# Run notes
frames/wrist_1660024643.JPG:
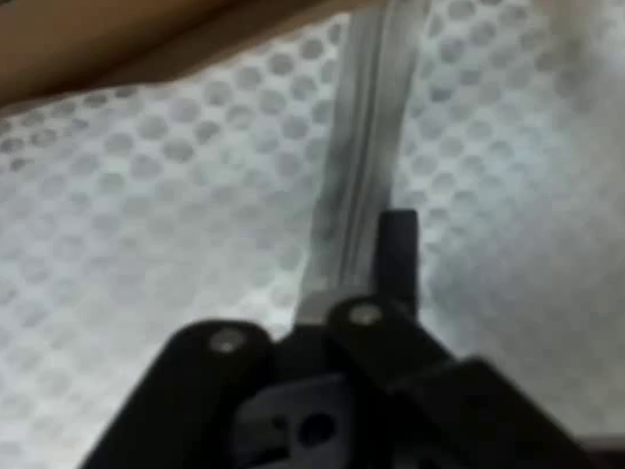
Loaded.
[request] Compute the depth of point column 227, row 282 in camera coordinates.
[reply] I'd say 16.5 centimetres.
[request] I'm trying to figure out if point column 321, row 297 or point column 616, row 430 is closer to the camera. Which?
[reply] I'd say point column 616, row 430.
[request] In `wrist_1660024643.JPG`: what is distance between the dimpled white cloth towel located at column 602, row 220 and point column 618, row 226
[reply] Around 0.3 centimetres.
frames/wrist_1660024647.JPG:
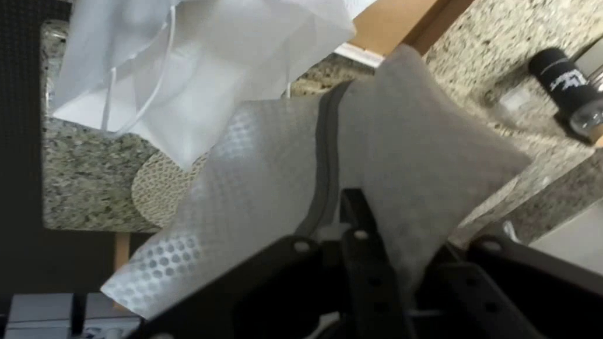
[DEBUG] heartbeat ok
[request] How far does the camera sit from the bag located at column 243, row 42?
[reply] Roughly 42.7 centimetres from the viewpoint.
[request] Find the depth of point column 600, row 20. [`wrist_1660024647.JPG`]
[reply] 88.7 centimetres from the camera.
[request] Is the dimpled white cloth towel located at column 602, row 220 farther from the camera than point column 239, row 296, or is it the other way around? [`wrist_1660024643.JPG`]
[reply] That would be point column 239, row 296.
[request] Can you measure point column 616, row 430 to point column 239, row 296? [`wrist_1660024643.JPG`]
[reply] Around 7.3 centimetres, point to point.
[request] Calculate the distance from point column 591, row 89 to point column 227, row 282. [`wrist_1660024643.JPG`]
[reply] Looks like 7.7 centimetres.
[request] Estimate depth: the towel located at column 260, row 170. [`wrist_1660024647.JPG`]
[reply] Around 19.9 centimetres.
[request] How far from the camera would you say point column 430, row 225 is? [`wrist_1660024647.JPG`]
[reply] The depth is 12.2 centimetres.
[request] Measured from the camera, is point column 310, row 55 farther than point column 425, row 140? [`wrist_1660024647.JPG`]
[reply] Yes
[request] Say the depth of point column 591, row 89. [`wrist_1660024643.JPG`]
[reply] Maybe 14.8 centimetres.
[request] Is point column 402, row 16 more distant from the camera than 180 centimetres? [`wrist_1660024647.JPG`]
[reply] No
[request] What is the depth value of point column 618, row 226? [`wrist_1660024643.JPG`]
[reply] Roughly 13.9 centimetres.
